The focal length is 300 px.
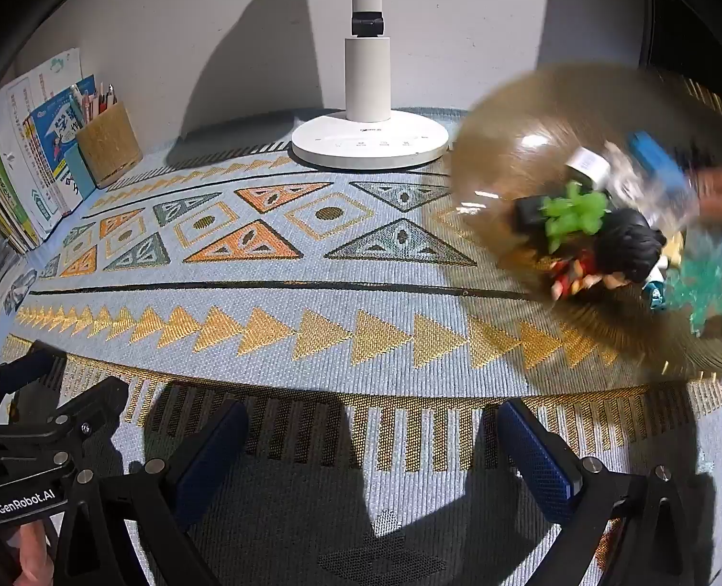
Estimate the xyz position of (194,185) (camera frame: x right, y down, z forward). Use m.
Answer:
(-0.165, -0.110, 0.248)

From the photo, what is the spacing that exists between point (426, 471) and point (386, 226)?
0.140 metres

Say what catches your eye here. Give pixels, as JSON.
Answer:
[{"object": "blue block", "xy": [655, 162]}, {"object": "round brown tray", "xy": [510, 135]}, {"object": "white roll", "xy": [589, 165]}, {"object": "green toy plant", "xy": [577, 211]}]

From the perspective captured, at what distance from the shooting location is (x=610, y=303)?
138 millimetres

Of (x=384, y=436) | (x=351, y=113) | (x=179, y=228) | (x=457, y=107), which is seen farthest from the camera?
(x=457, y=107)

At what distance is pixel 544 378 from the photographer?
11.2cm

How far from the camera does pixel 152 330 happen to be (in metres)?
0.137

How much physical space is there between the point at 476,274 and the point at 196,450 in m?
0.153

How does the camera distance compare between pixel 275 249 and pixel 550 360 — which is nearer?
pixel 550 360

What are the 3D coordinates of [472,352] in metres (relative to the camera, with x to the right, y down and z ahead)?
(0.050, 0.026, 0.124)

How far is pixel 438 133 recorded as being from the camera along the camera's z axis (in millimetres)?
255

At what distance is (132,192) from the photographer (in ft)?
0.888

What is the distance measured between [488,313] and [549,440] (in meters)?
0.076

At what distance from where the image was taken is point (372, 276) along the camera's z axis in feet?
0.507

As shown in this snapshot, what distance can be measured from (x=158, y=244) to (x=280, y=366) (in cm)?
15.8

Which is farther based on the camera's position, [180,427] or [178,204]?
[178,204]

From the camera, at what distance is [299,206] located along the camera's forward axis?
0.202 m

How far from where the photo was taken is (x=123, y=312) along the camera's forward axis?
5.80 inches
